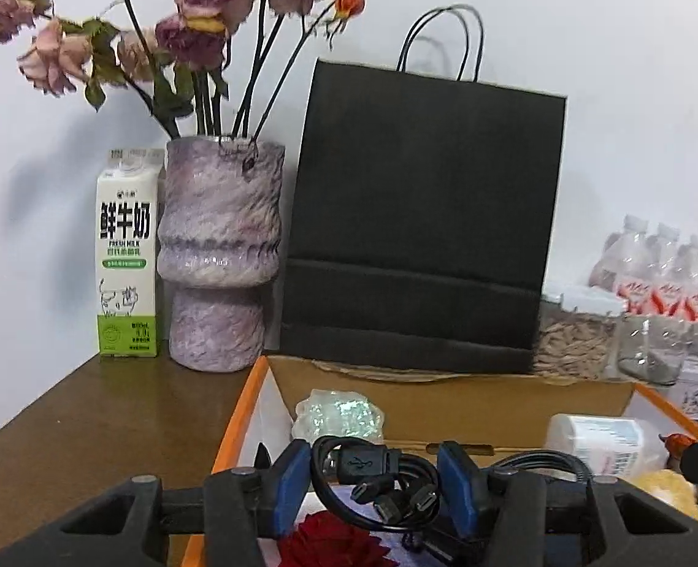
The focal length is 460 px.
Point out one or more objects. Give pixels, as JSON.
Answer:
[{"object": "coiled black cable", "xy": [379, 477]}]

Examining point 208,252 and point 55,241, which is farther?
point 55,241

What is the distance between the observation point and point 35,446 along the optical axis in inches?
11.36

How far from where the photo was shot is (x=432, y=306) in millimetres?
449

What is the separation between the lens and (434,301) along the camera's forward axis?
448 mm

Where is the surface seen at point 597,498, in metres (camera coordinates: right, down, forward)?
(0.052, 0.044, 0.078)

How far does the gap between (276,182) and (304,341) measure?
165mm

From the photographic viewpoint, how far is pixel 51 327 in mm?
589

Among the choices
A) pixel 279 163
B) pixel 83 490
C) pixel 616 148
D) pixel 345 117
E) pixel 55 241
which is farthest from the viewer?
pixel 55 241

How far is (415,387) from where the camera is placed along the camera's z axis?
1.130ft

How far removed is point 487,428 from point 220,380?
0.268 metres

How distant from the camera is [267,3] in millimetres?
346

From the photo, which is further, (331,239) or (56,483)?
(331,239)

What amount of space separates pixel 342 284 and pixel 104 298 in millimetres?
271

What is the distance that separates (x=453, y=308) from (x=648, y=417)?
21.8cm

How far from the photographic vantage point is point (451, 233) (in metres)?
0.437

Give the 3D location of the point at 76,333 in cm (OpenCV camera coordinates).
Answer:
(-40.4, 6.2, 58.9)

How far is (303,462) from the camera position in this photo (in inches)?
4.74
